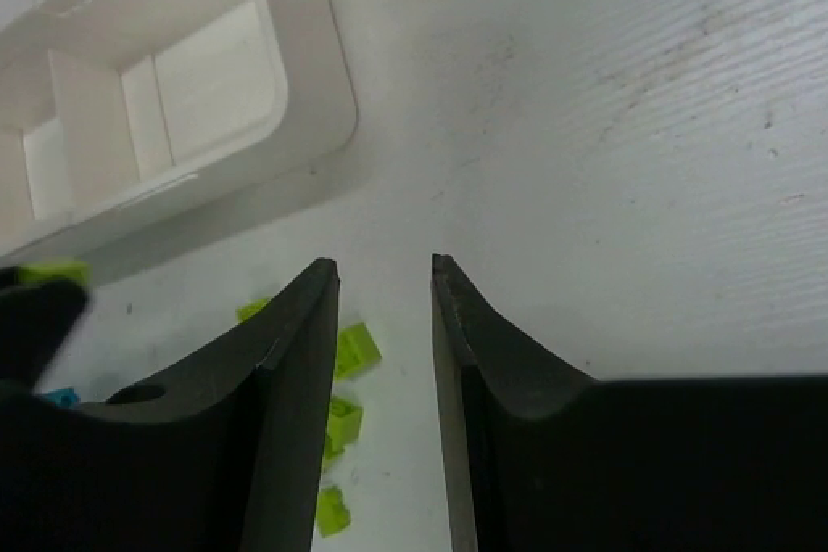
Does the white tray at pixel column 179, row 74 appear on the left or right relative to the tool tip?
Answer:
Should be left.
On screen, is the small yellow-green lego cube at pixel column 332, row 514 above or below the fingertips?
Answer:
In the image, the small yellow-green lego cube at pixel column 332, row 514 is below the fingertips.
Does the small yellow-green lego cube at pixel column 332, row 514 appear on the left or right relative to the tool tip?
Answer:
Should be left.
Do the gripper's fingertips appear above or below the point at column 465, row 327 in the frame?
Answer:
The gripper's fingertips appear above the point at column 465, row 327 in the frame.
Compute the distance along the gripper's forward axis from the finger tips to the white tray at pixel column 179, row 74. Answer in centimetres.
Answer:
The white tray at pixel column 179, row 74: 15.4 centimetres.
